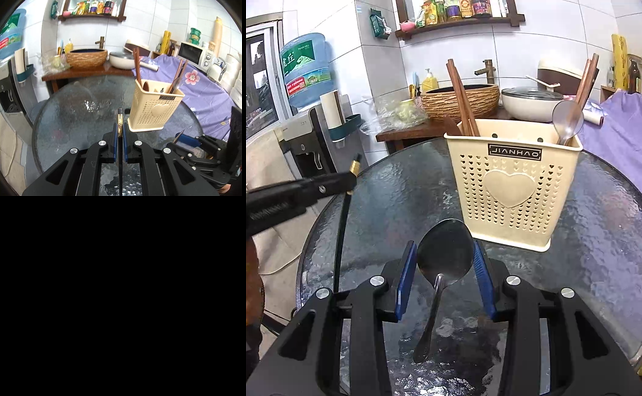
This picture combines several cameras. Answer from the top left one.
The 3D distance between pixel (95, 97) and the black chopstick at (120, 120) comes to 32.5cm.
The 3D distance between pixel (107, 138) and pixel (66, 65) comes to 78.4cm.
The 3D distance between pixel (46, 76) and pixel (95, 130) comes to 65.0cm.
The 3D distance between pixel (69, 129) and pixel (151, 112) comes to 26.1cm.
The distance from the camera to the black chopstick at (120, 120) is 12.5cm.
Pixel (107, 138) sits 8.9cm from the camera.
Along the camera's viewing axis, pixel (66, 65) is 64.2cm out.
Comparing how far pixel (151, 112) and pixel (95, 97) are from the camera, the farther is pixel (95, 97).
